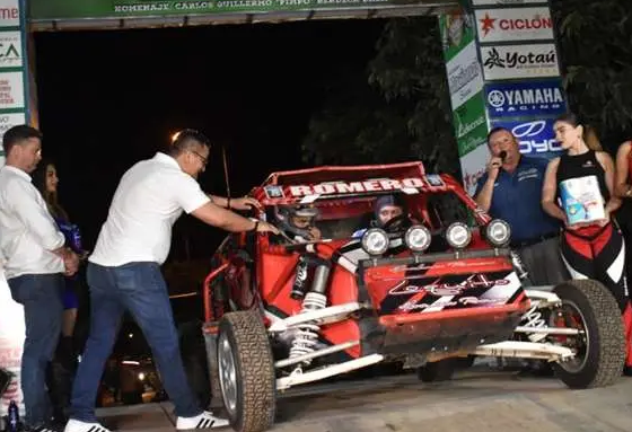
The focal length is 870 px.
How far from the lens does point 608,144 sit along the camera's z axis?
36.1ft

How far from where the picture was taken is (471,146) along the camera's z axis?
9243 millimetres

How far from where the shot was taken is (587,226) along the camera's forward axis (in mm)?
6659

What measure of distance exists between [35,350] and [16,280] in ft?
1.68

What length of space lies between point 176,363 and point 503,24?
202 inches

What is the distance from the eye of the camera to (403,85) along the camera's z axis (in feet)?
43.7

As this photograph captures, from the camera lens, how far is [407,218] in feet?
20.6

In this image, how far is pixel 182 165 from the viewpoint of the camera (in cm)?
602

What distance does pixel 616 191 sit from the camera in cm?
678

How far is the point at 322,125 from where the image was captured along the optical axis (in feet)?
54.1

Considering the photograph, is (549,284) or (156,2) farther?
(156,2)

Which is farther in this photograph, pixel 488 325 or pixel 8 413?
pixel 8 413

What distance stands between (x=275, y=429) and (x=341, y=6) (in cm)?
490

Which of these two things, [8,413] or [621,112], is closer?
[8,413]

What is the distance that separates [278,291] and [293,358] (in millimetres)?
636

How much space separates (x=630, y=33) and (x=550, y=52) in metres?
1.42

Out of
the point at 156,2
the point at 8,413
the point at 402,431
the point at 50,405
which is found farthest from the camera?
the point at 156,2

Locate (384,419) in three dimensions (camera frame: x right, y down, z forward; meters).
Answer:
(0.42, 1.25, 5.34)

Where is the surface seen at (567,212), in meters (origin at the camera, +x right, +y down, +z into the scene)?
(1.93, -0.03, 6.65)

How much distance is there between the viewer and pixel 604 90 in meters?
9.53

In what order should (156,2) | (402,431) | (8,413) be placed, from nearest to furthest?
(402,431), (8,413), (156,2)

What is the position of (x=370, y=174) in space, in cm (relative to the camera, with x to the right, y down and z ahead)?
(42, -32, 673)

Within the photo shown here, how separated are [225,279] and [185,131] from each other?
5.42ft
